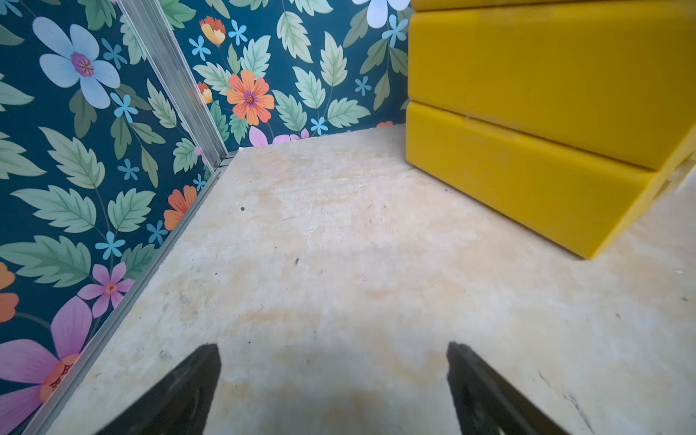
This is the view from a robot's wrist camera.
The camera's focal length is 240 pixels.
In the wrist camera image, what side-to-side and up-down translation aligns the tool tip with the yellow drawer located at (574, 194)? right by 175 millimetres, up by 23 millimetres
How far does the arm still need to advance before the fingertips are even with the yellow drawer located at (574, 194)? 105 millimetres
